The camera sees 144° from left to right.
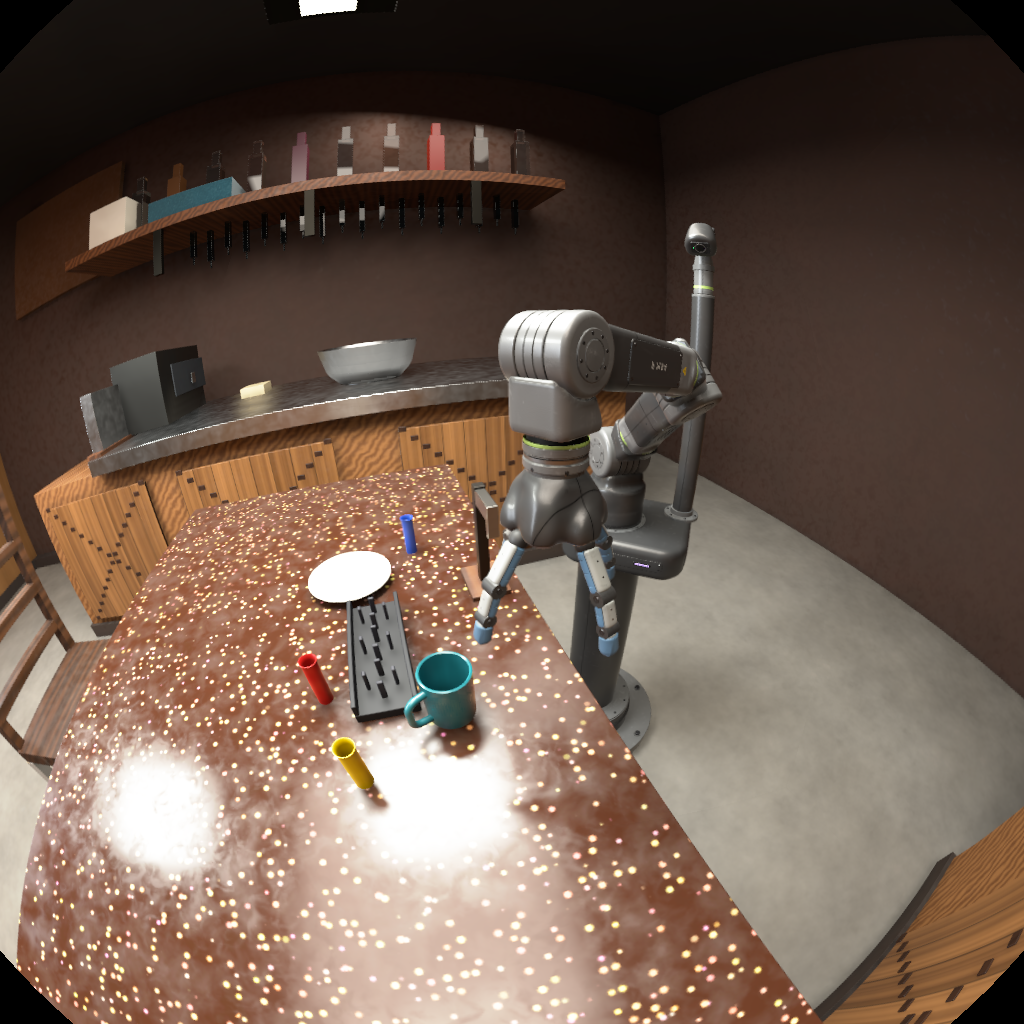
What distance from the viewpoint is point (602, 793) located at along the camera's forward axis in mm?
415

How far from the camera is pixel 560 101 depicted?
7.124 ft

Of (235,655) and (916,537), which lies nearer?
(235,655)

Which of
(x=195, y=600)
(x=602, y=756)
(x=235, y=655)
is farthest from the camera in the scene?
(x=195, y=600)

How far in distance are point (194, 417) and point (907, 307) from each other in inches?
158.25

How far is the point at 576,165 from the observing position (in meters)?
2.510

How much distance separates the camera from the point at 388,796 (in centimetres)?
41.2

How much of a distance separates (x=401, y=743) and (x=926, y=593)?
2.821 m

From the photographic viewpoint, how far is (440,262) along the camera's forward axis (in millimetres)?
2606

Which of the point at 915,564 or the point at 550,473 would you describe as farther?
the point at 915,564

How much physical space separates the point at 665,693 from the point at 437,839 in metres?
1.318

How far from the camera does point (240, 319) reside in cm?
226.6

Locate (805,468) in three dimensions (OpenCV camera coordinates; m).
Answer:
(2.075, -0.308, 2.344)

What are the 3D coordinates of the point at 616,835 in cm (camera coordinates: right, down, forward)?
(12.3, 38.0, 36.0)

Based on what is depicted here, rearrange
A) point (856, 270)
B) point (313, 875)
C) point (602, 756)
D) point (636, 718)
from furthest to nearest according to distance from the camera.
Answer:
1. point (856, 270)
2. point (636, 718)
3. point (602, 756)
4. point (313, 875)

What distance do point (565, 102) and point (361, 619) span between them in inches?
159.45

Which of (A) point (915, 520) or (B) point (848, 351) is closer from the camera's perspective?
(A) point (915, 520)

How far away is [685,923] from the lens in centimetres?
24.2

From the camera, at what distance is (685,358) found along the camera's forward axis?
0.429 meters

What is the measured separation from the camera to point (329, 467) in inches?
66.35

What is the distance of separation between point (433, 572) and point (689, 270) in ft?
11.545

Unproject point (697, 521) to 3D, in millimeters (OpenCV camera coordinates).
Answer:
(1318, 67, 2683)

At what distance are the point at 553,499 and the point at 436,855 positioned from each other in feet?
1.384
